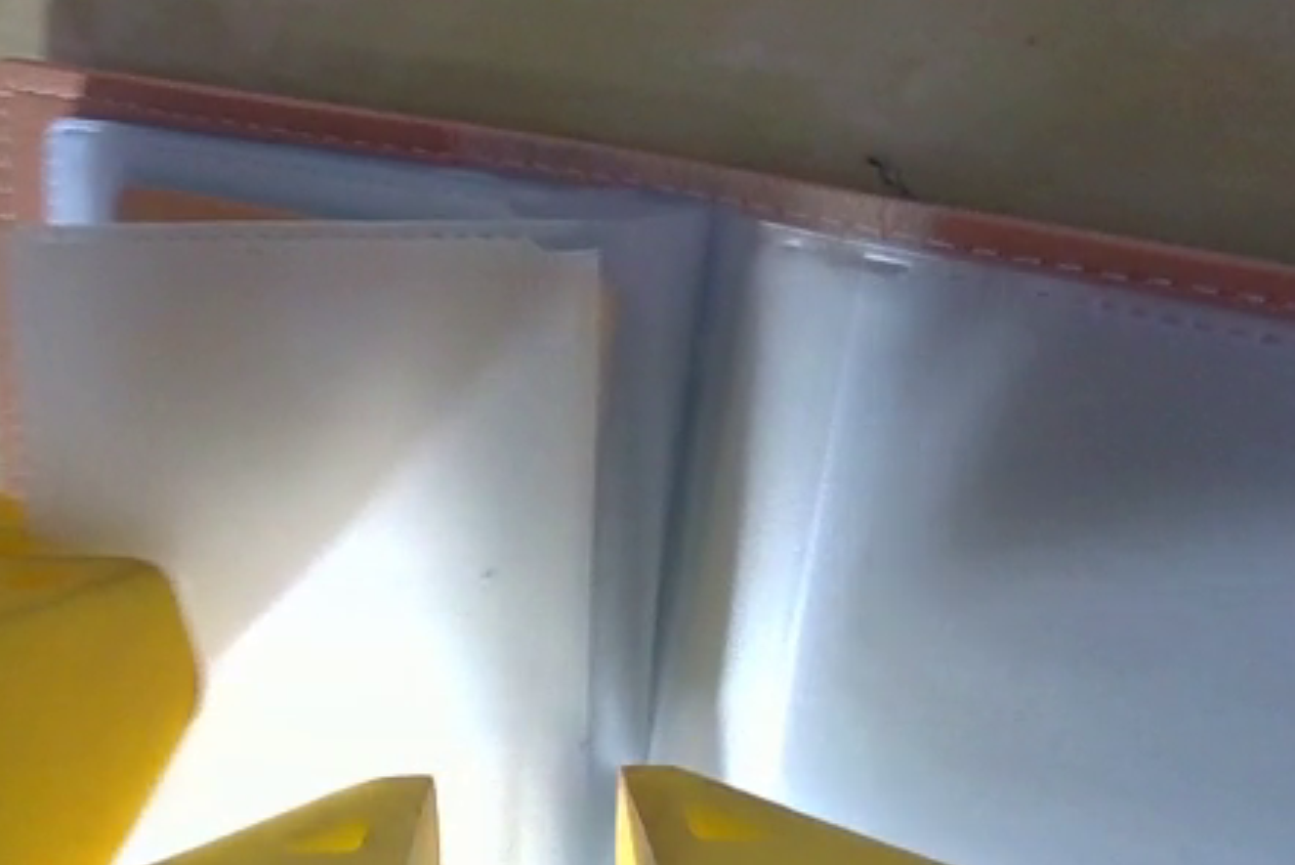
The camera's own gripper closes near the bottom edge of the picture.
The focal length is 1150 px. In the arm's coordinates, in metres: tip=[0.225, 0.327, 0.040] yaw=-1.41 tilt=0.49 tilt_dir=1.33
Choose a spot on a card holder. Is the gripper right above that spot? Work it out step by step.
Card holder: at (1085, 555)
Spot straight below the gripper: (602, 727)
Offset right in the image: about 0.039 m
Offset up in the image: about 0.023 m
Image right, in the arm's axes = (cos(yaw), sin(yaw)) = (cos(-1.41), sin(-1.41)) = (0.160, -0.987)
Image up, in the arm's axes = (-sin(yaw), cos(yaw)) = (0.987, 0.160)
Move = offset right * image right + offset up * image up = 0.039 * (0.160, -0.987) + 0.023 * (0.987, 0.160) = (0.029, -0.035) m
New position = tip + move = (0.225, 0.327) + (0.029, -0.035) = (0.254, 0.292) m
Distance to move = sqrt(0.029^2 + (-0.035)^2) = 0.045 m
Lined up (within 0.02 m)? 0.045 >= 0.02, so no
